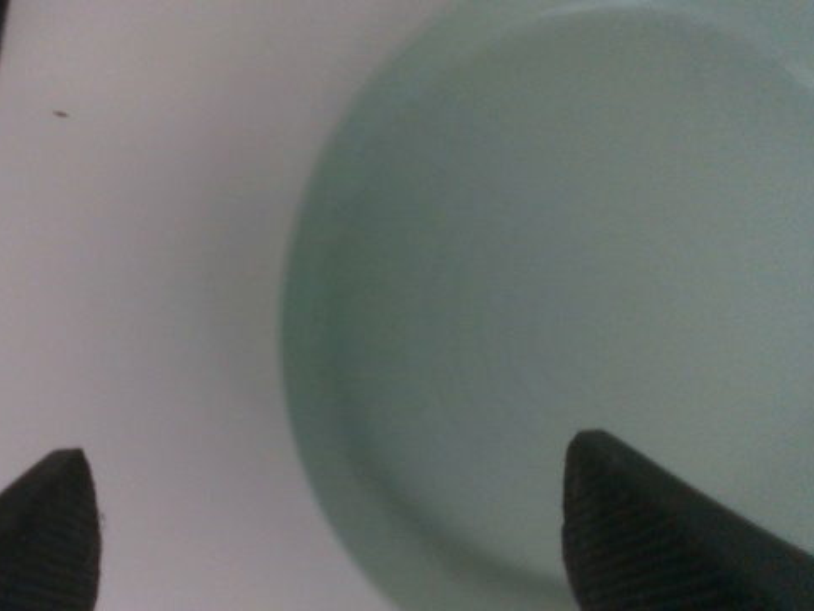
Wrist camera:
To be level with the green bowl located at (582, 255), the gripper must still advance 0.100 meters.
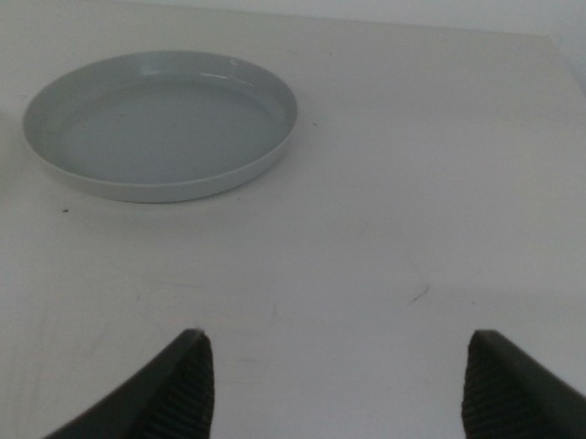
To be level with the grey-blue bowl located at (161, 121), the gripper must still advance 0.312 meters.
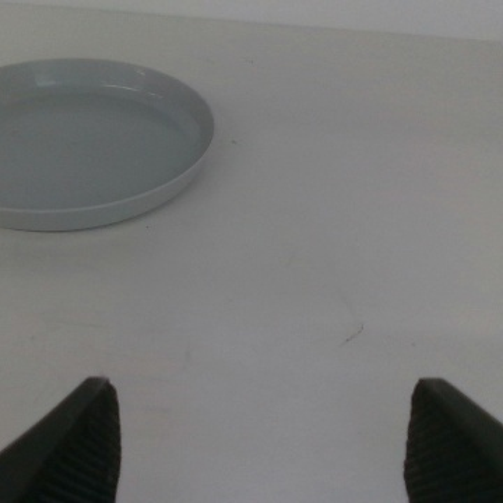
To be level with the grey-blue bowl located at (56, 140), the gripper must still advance 0.310 meters.
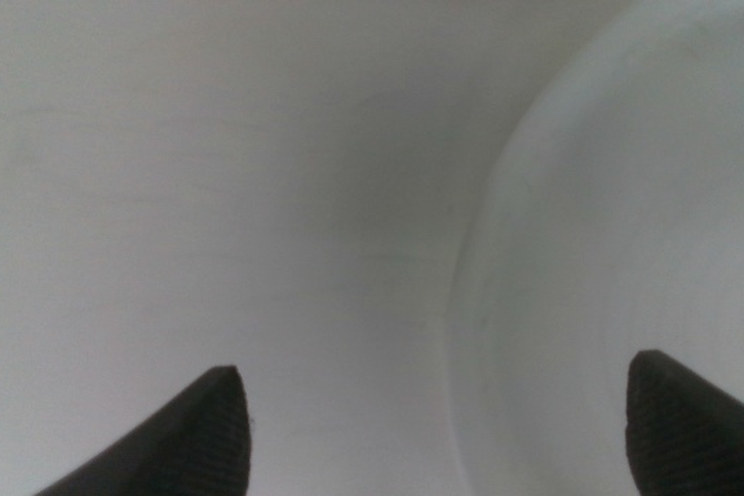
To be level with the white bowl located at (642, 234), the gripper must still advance 0.045 meters.
